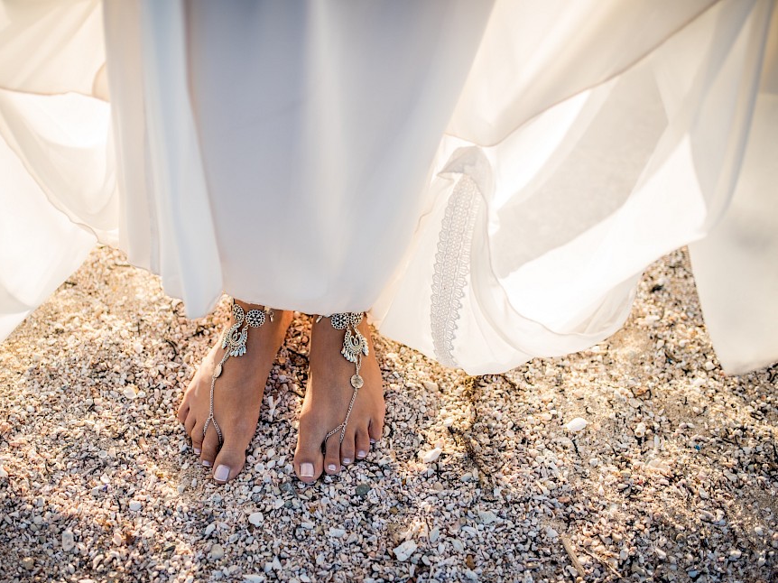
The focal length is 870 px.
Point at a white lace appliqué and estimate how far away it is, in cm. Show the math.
Pixel: (456, 251)
Opposite edges: (439, 361), (472, 146)
Apparent size = sqrt((472 - 439)^2 + (361 - 146)^2) = 218 px
Physical size ≈ 20.1 cm
Distance = focal length * physical size / apparent size = 870 * 20.1 / 218 = 80.2 cm
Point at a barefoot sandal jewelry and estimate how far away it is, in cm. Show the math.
Pixel: (234, 349)
Opposite edges: (203, 436), (250, 310)
Apparent size = sqrt((250 - 203)^2 + (436 - 310)^2) = 134 px
Physical size ≈ 15.0 cm
Distance = focal length * physical size / apparent size = 870 * 15.0 / 134 = 97.4 cm
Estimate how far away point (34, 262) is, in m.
0.905
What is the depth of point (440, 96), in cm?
71.4
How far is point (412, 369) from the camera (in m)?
1.024
